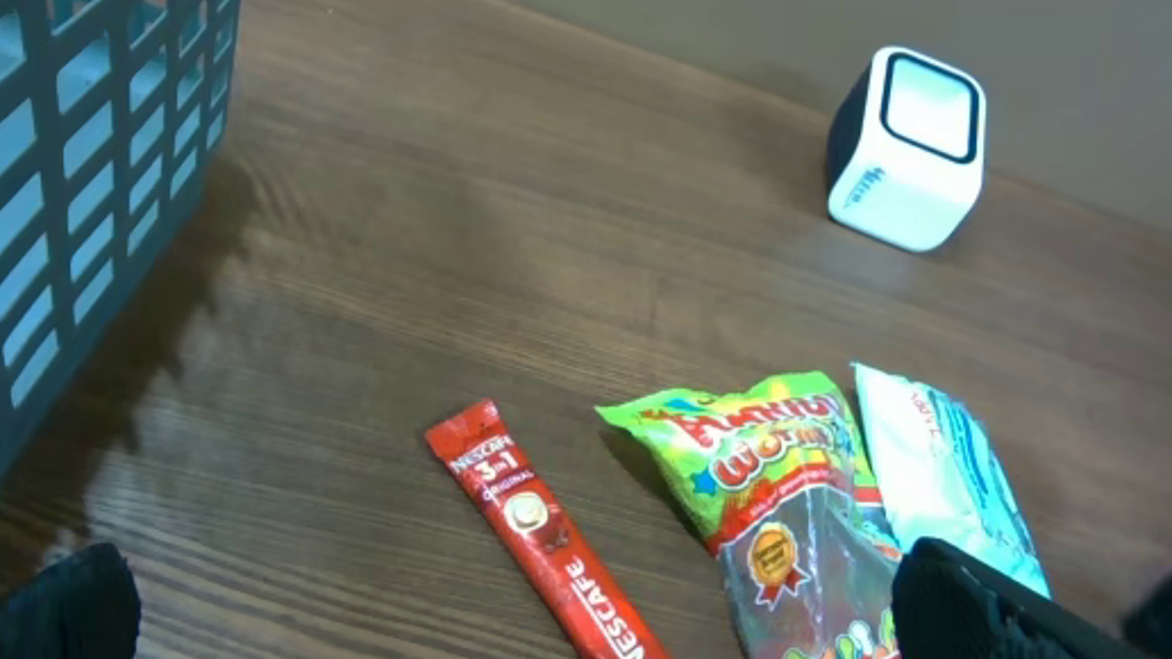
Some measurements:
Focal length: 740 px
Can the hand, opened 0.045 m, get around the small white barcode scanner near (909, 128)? No.
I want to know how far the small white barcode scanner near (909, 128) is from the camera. Depth: 0.496 m.
